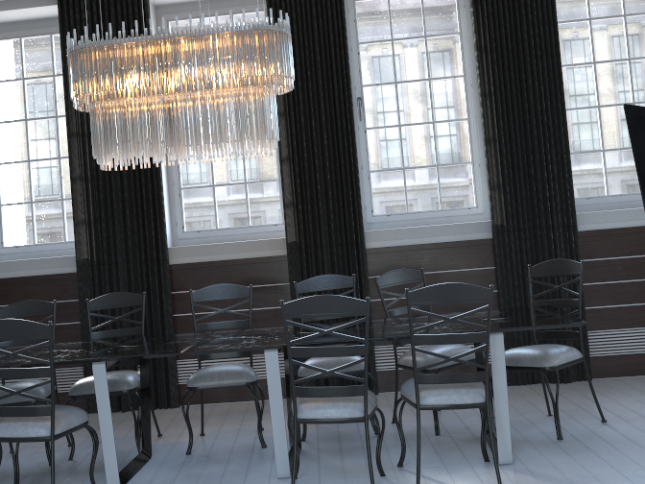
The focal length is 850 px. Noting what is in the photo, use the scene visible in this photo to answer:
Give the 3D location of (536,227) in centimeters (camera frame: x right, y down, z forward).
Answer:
(156, -11, 626)

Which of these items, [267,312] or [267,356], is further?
[267,312]

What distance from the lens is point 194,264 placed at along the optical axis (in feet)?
21.5

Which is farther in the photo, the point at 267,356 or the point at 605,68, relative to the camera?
the point at 605,68

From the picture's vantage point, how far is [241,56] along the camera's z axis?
447 cm

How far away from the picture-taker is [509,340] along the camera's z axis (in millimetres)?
6298

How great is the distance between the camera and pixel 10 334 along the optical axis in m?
4.01

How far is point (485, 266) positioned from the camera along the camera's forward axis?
20.9 ft

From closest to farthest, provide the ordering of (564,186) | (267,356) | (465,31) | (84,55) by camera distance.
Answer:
(267,356), (84,55), (564,186), (465,31)

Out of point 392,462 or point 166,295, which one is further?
point 166,295

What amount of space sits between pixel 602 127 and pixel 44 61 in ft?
14.9

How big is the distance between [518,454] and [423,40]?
3.50 meters

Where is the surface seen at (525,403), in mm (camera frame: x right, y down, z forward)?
(1333, 1058, 5685)

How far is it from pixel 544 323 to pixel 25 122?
4715mm

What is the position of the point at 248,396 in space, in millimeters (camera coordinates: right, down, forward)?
(-565, 1165, 6533)

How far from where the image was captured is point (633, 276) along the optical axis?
626cm

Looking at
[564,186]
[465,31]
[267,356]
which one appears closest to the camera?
[267,356]

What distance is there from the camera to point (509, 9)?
20.5 feet

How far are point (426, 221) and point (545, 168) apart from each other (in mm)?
1027

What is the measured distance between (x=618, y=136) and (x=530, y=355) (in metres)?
2.55

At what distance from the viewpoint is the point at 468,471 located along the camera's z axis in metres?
4.28

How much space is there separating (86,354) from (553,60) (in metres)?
3.91

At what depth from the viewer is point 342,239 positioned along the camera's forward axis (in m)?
6.40
